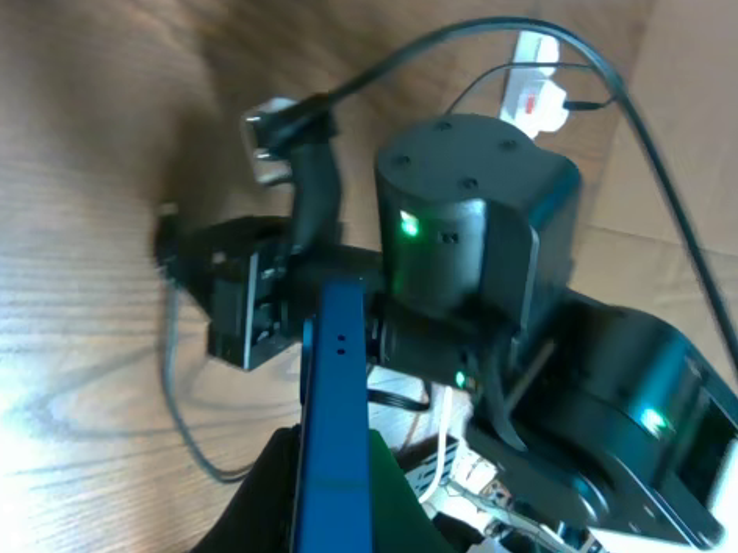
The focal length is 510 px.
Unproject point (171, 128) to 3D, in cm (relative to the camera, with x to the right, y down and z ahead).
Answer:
(-11.8, -8.8, 29.4)

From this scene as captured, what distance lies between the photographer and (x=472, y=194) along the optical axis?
16.2 centimetres

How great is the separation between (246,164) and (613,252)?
788mm

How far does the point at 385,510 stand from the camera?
64 millimetres

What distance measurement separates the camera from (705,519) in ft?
0.584

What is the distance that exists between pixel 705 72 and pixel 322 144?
0.841 metres

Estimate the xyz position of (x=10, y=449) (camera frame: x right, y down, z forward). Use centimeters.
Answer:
(-20.5, 9.9, 27.3)

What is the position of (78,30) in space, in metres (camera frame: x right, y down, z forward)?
(-0.145, -0.123, 0.242)

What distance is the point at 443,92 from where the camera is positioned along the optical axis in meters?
0.499

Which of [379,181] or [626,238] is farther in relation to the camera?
[626,238]

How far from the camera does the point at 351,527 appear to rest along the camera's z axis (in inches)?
2.53

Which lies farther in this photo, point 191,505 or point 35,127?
point 191,505

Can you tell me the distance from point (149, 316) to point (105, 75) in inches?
5.72

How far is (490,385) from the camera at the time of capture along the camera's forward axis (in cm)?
18.5

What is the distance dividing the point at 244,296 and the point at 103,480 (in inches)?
7.90

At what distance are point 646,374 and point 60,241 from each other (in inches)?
11.12

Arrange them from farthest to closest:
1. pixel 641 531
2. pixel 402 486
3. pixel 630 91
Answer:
pixel 630 91 > pixel 641 531 > pixel 402 486

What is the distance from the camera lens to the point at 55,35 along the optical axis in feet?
0.769

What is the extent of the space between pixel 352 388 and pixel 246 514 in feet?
0.087

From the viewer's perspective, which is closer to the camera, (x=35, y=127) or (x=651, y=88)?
(x=35, y=127)

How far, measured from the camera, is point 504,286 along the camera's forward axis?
174mm

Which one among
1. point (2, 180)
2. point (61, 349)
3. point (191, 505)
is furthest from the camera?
point (191, 505)

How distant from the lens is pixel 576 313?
0.727 feet
